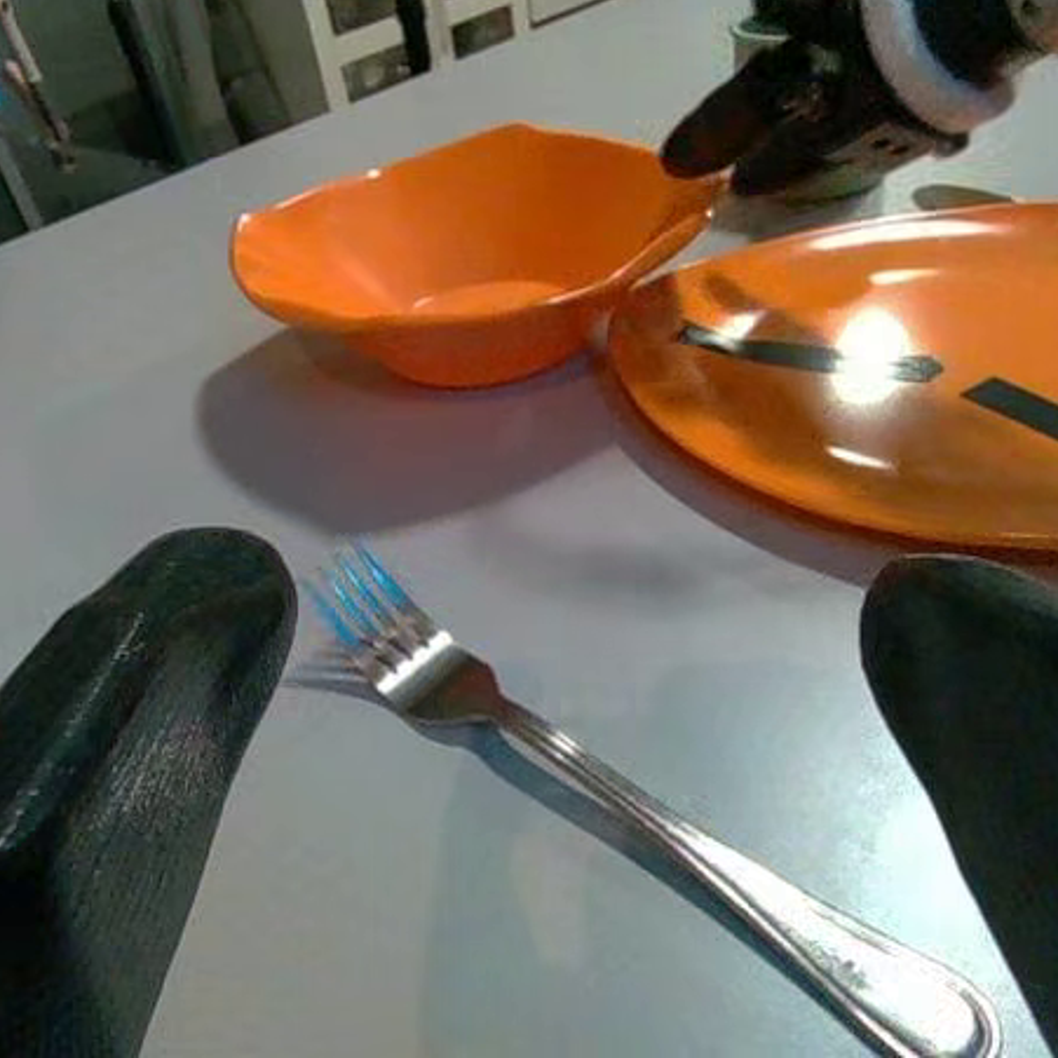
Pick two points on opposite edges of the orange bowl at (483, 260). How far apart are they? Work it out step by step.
Physical size ≈ 16.8 cm
Opposite edges: (293, 324), (716, 183)
Size in pixels = √((716 - 293)² + (324 - 183)²) = 446 px
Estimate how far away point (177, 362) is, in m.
0.438
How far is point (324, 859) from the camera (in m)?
0.218
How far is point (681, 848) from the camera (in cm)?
20.4
